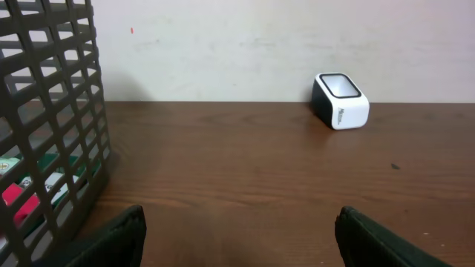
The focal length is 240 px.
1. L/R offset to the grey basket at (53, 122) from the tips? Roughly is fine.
It comes to 17 centimetres to the left.
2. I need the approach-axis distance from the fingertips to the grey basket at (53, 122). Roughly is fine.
12 centimetres.
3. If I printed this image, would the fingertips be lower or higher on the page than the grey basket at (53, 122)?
The fingertips are lower in the image.
